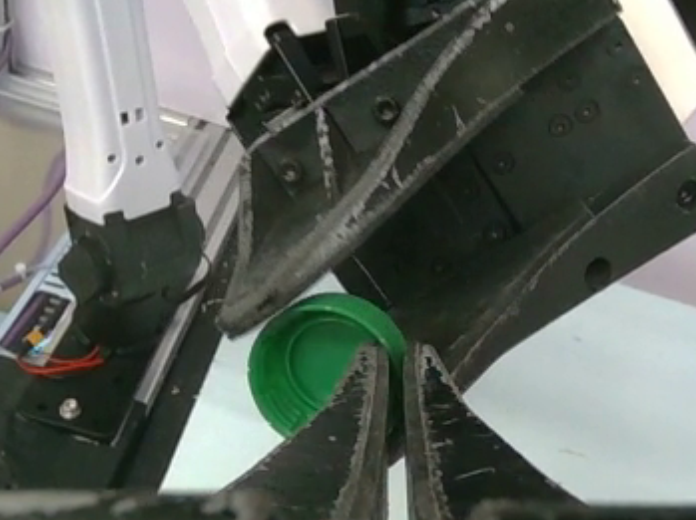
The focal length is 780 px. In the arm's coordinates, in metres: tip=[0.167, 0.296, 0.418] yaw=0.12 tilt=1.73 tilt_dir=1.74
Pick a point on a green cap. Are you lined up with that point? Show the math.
Green cap: at (304, 351)
Spot straight below the gripper: below the picture
Error right in the picture ≈ -0.017 m
Error up in the picture ≈ 0.004 m
Picture right, in the arm's axes = (cos(yaw), sin(yaw)) = (cos(0.12), sin(0.12)) = (0.993, 0.120)
Picture up, in the arm's axes = (-sin(yaw), cos(yaw)) = (-0.120, 0.993)
Move = error right × picture right + error up × picture up = -0.017 × (0.993, 0.120) + 0.004 × (-0.120, 0.993) = (-0.017, 0.002) m
Target = tip + move = (0.167, 0.296) + (-0.017, 0.002) = (0.150, 0.298) m
Distance to move = √((-0.017)² + 0.002²) = 0.017 m
Lined up (within 0.02 m)? 0.017 < 0.02, so yes
